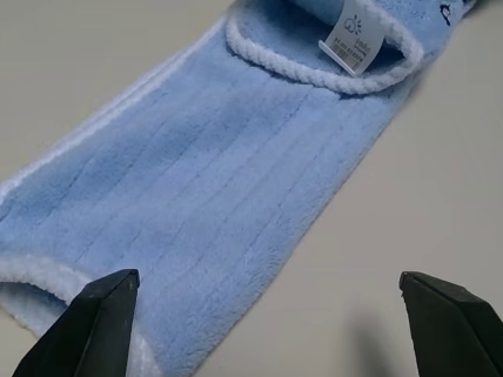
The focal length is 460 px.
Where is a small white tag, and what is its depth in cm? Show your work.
Position in the image: (354, 41)
Endpoints: (339, 63), (367, 13)
Size in the image = √((367 − 339)² + (63 − 13)²) = 57 px
Real size ≈ 1.9 cm
Distance = focal length × real size ÷ size in the image = 460 × 1.9 ÷ 57 = 15.3 cm
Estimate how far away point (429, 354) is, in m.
0.10
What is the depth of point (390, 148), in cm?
17.4
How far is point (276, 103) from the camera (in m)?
0.16
